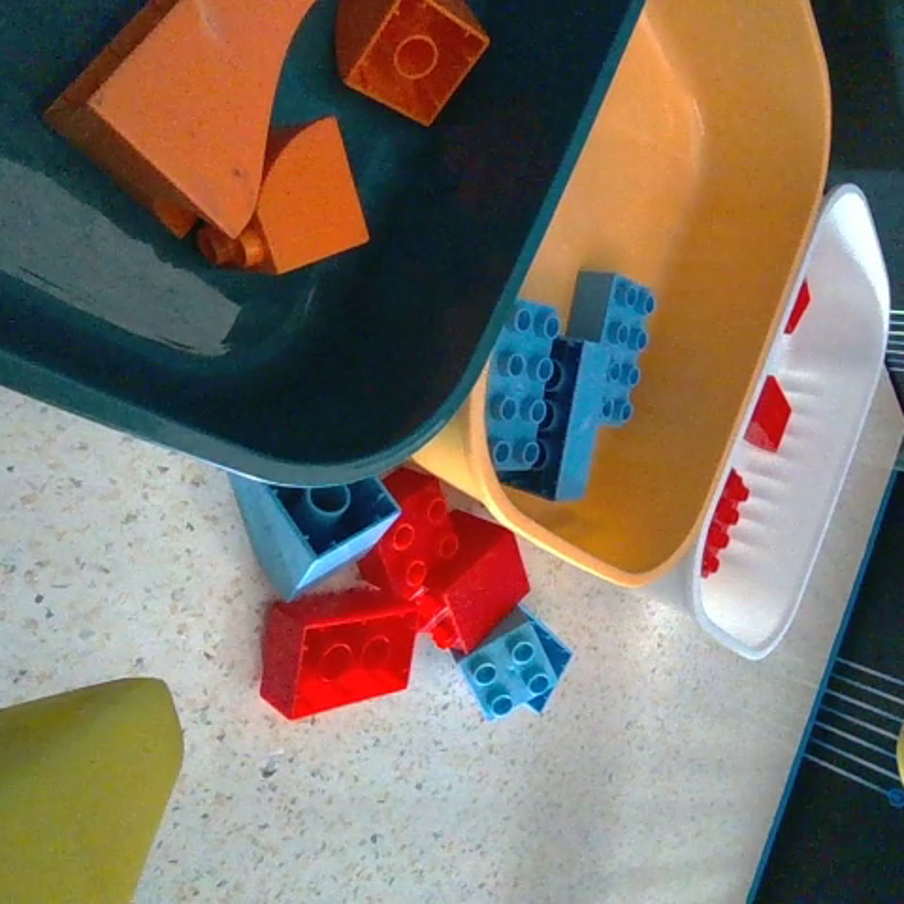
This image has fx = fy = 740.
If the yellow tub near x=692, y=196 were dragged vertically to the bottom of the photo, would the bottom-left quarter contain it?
no
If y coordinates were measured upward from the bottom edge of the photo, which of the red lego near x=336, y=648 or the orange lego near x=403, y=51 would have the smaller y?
the red lego
